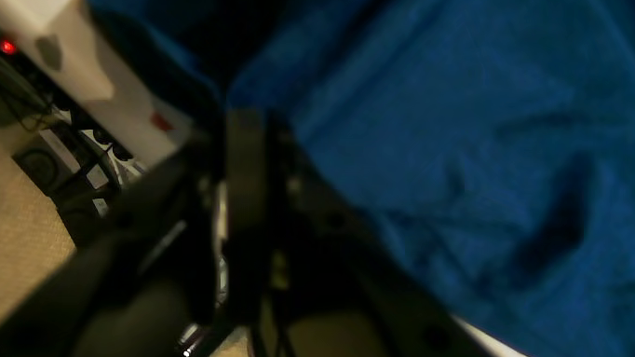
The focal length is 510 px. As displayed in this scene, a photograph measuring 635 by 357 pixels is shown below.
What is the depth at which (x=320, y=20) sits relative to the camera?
155mm

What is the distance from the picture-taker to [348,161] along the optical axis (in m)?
0.166

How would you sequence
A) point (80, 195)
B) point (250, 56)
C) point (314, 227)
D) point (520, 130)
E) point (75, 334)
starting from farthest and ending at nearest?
point (80, 195)
point (520, 130)
point (250, 56)
point (314, 227)
point (75, 334)

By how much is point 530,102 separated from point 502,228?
0.044 m

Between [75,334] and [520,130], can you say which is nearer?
[75,334]

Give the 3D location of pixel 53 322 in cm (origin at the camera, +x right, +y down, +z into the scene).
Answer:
(-3.4, 1.9, 6.1)

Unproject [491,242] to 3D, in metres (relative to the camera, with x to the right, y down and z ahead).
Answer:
(0.058, 0.022, 0.185)

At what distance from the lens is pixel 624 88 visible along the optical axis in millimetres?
191

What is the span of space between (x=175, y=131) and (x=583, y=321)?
0.158 m

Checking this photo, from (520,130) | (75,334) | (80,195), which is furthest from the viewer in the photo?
(80,195)

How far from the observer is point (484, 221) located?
0.603ft

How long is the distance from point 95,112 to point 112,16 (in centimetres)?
3.1

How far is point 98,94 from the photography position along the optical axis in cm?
14.7

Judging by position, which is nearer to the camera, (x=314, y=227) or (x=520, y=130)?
(x=314, y=227)

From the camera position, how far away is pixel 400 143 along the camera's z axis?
6.70 inches

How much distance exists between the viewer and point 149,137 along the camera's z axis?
15.4 centimetres

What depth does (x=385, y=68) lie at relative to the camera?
162 millimetres

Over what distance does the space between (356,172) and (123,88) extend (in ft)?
0.259

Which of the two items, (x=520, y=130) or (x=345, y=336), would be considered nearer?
(x=345, y=336)

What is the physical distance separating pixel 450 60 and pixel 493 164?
1.53 inches

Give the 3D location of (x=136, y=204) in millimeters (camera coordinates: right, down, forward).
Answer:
(-32, 5, 86)

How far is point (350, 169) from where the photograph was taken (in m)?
0.166

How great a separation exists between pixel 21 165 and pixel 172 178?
87.4cm
